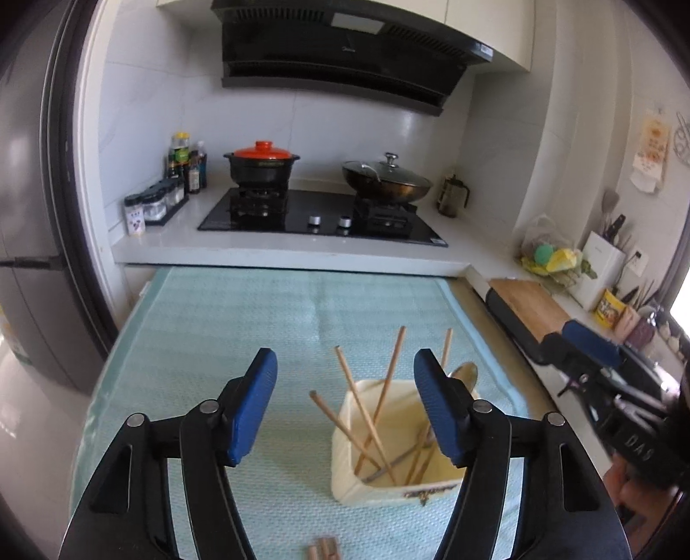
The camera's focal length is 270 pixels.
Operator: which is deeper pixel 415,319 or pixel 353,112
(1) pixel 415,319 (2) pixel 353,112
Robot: 2
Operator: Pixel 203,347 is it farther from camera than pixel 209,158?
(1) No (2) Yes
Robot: 1
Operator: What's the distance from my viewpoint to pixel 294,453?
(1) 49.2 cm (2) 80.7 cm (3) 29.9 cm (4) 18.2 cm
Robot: 3
